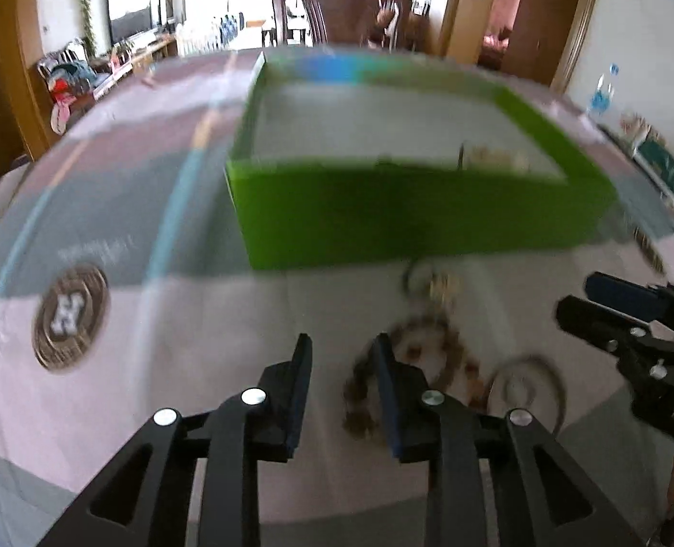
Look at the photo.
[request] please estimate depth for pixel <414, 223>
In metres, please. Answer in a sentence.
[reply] The range from the camera to pixel <414, 223> is 0.149 metres.
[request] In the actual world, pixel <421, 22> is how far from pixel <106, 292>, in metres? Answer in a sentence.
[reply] Measured point to point, pixel <421, 22> and pixel <106, 292> are 2.717 metres apart.
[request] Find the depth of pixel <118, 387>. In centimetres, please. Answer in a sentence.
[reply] Along the camera's viewing axis, pixel <118, 387> is 11.7 centimetres out.
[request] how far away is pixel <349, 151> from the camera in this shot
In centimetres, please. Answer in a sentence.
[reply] Looking through the camera, pixel <349, 151> is about 24.1 centimetres away.
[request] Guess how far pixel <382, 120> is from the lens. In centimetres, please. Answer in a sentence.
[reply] The z-distance from the camera to pixel <382, 120> is 28.1 centimetres.
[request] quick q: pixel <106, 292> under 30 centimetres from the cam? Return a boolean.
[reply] true
